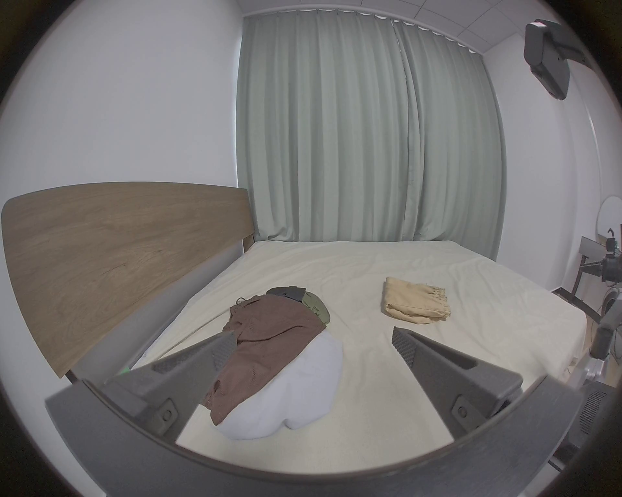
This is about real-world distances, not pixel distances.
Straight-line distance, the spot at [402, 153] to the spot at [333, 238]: 99.6 cm.
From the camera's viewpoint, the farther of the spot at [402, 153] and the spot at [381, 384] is the spot at [402, 153].
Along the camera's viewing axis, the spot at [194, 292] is 67.7 cm out.
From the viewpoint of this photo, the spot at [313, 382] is 28.7 cm away.
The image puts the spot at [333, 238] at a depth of 151.0 cm.
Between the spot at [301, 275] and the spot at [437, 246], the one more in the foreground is the spot at [301, 275].
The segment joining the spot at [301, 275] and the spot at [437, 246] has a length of 124.6 cm.
